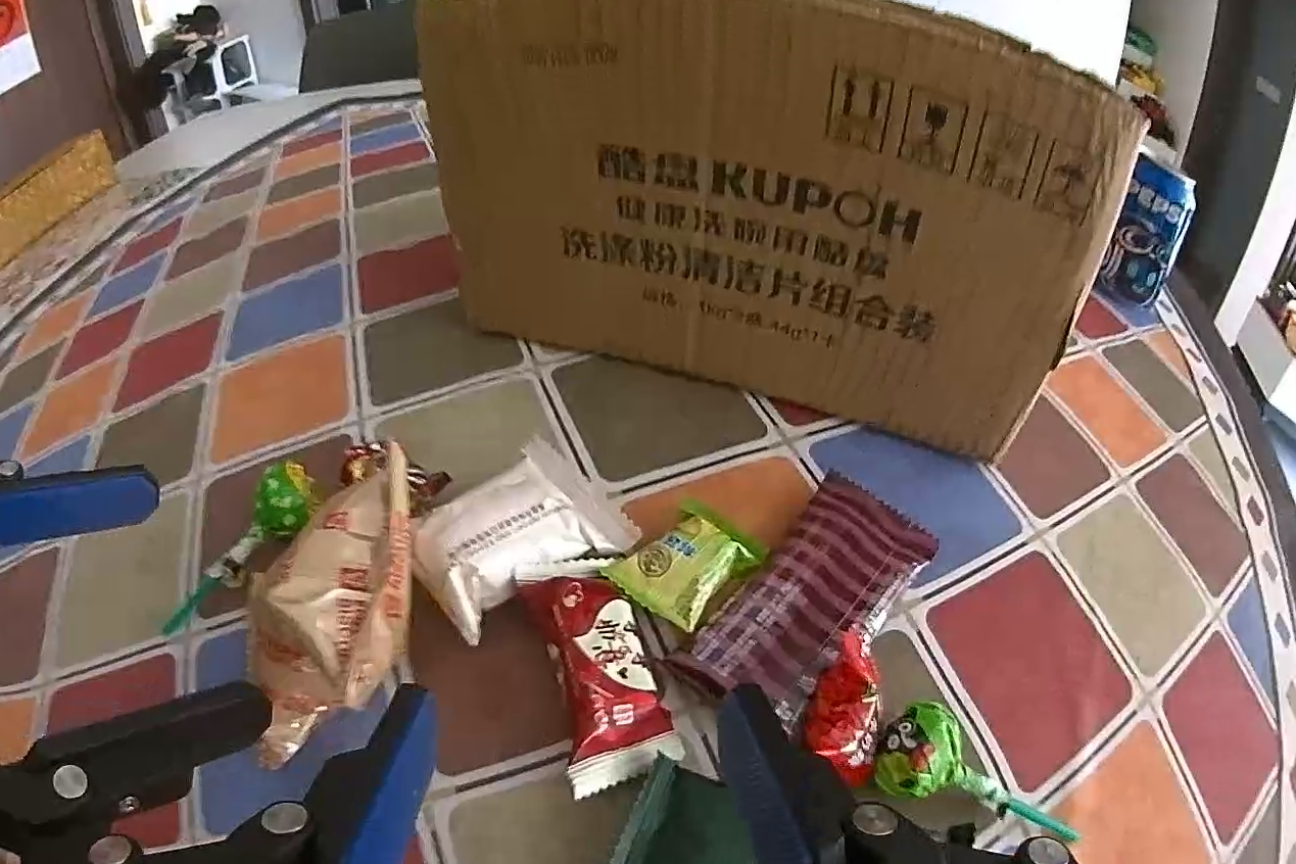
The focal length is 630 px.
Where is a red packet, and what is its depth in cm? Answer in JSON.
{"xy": [606, 672], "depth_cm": 14.9}
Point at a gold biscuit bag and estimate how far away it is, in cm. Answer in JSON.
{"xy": [335, 611], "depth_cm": 13.3}
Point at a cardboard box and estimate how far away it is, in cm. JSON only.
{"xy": [764, 212], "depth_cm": 16.9}
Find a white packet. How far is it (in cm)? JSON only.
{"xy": [509, 539], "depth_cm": 17.0}
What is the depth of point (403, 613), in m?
0.142
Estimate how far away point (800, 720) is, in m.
0.149
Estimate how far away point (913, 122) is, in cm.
12.5
